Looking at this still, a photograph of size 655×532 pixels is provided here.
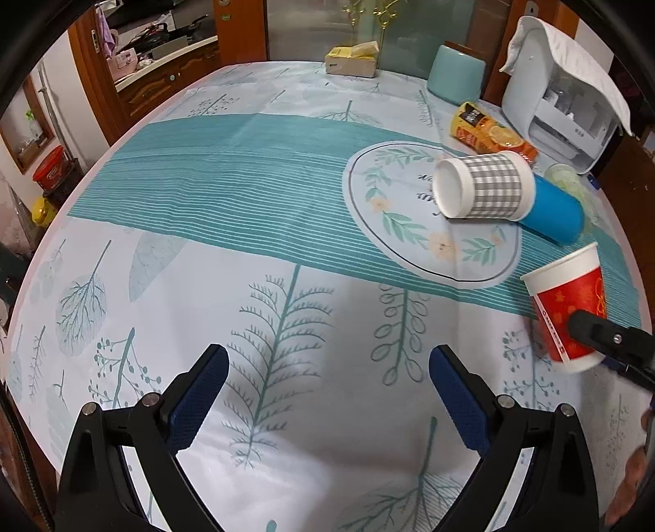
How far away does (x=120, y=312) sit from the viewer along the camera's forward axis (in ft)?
0.514

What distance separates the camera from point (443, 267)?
0.615 feet

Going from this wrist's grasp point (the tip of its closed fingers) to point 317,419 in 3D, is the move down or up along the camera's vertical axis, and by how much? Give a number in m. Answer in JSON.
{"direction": "down", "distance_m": 0.050}

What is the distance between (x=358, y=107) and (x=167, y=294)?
354 mm

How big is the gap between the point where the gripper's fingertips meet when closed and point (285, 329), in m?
0.039

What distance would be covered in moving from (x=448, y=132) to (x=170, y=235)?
0.385 meters

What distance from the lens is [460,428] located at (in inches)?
2.87

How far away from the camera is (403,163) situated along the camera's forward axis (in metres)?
0.248

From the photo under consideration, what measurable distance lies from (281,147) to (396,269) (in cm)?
18.7

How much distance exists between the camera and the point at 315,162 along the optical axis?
0.241m

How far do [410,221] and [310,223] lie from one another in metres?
0.087

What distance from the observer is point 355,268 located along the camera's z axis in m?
0.184

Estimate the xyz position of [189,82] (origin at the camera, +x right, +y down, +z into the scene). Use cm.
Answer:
(-84.9, -121.9, 104.0)

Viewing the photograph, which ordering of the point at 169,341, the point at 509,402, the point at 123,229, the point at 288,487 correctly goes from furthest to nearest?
1. the point at 123,229
2. the point at 169,341
3. the point at 288,487
4. the point at 509,402

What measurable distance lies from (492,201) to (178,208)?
28.7 cm

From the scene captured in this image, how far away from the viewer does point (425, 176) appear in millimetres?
239

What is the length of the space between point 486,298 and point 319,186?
0.584 ft

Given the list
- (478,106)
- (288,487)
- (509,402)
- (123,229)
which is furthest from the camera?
(478,106)

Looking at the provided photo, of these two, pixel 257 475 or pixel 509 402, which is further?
pixel 257 475

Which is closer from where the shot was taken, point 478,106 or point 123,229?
point 123,229

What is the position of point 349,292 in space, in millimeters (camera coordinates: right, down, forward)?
(17, 10, 175)

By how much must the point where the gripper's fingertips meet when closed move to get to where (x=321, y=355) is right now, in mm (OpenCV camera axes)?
(-3, 14, 23)

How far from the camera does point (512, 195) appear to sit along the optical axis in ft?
0.547

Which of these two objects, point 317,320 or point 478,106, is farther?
point 478,106

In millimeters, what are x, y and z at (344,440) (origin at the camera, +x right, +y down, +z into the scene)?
(11, 97, 128)

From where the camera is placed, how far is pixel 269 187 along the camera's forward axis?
0.221 metres

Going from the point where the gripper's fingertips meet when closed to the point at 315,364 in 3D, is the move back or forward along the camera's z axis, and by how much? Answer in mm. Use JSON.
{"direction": "forward", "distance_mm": 20}
